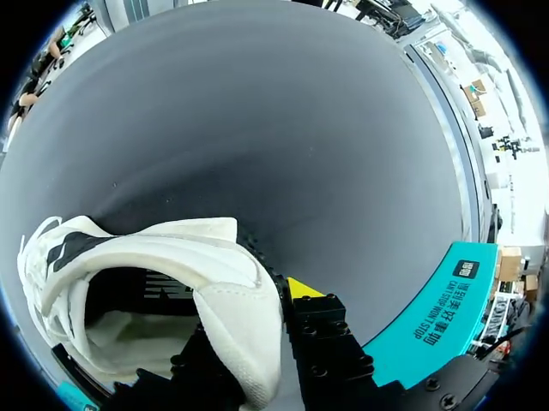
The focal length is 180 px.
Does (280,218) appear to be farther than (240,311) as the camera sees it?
Yes

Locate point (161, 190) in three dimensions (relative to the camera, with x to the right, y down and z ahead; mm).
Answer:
(-94, -16, 132)

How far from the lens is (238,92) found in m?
0.152

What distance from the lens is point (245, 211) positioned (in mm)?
150

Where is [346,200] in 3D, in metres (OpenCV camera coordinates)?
(0.076, -0.009, 0.176)

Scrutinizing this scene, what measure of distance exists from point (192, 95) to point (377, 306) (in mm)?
328

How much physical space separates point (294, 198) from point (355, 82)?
206 mm

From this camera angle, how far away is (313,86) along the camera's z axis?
0.175m

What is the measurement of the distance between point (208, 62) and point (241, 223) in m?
0.185

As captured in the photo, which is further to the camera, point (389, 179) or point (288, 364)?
point (389, 179)

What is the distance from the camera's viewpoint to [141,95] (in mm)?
125

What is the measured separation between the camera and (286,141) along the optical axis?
0.530ft

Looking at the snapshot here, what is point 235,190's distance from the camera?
5.83 inches

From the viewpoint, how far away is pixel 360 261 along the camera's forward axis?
178mm

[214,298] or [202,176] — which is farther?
[202,176]

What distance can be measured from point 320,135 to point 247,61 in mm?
125

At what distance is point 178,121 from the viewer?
13.7cm

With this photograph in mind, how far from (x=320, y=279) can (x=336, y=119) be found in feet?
0.572

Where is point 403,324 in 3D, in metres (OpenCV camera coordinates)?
(0.194, 0.172, 0.175)

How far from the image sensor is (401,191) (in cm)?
20.2

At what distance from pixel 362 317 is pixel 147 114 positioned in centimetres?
33.3

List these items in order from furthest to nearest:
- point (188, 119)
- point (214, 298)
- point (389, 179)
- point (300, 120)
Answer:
1. point (389, 179)
2. point (300, 120)
3. point (188, 119)
4. point (214, 298)

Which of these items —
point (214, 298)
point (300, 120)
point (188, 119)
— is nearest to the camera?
point (214, 298)
